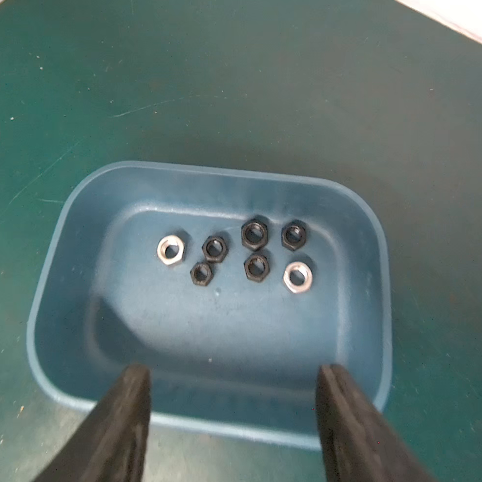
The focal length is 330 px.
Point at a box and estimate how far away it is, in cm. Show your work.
Pixel: (62, 297)
Edges: (42, 271), (391, 326)
Apparent size = √((391 - 42)² + (326 - 271)²) = 353 px
Physical size ≈ 24.8 cm
Distance = focal length × physical size / apparent size = 330 × 24.8 / 353 = 23.2 cm
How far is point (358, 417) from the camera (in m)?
0.072
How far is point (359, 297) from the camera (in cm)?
26.6
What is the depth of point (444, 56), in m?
0.379
